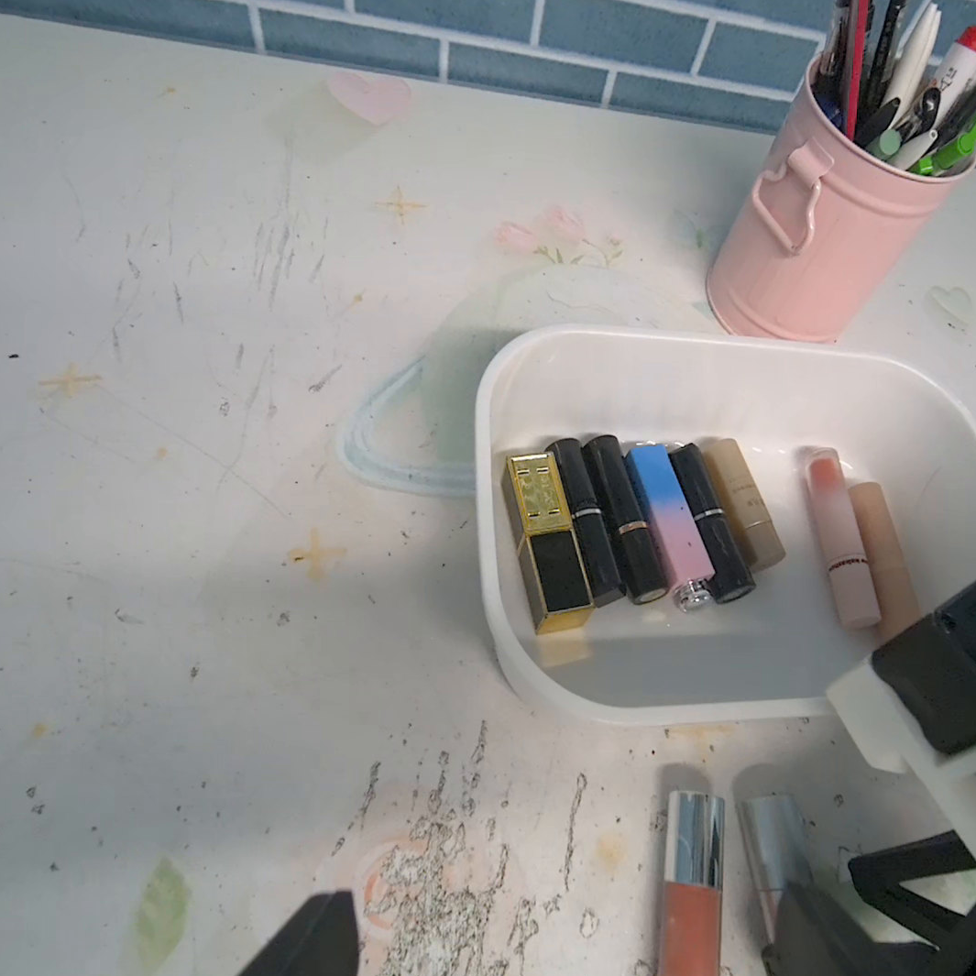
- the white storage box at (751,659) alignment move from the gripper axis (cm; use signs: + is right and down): (9.1, 9.0)
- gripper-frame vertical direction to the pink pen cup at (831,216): up
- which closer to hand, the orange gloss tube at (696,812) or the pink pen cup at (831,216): orange gloss tube
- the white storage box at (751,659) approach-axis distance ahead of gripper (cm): 18.1
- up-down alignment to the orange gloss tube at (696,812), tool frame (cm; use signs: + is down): 12.0
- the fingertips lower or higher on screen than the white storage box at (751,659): lower
